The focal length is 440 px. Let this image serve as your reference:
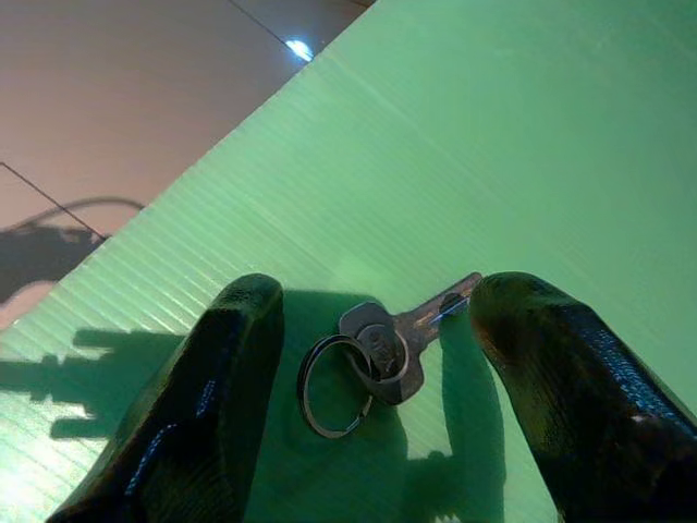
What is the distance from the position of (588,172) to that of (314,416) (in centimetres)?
13.5

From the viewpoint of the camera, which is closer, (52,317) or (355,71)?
(52,317)

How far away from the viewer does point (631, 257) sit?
15.2 cm

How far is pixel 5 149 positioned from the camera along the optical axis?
56.4cm

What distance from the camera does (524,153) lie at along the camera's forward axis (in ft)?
0.497

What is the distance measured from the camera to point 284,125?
123 mm

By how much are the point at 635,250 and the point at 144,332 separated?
0.530 ft

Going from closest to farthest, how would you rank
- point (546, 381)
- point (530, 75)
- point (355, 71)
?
point (546, 381)
point (355, 71)
point (530, 75)

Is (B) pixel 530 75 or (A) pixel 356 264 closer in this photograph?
(A) pixel 356 264

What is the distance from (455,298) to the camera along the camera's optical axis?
117 millimetres

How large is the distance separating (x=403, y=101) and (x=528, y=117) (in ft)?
0.172

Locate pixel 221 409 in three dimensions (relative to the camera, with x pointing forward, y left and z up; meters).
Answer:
(0.064, 0.018, -0.022)

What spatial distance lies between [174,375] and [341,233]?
0.059 m

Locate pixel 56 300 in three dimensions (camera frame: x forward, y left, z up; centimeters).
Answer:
(9.0, 6.1, -0.8)

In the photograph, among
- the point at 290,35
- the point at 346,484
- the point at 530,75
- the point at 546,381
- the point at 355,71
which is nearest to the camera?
the point at 546,381

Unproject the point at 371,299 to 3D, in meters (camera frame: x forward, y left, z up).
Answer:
(0.112, -0.007, -0.010)

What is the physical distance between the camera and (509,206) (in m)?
0.140

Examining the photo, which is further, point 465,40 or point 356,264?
point 465,40

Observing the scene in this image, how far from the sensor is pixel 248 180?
114 millimetres

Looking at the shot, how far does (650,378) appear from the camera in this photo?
0.062m

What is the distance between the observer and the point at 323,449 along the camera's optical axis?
96 millimetres

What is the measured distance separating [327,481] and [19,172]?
0.648m
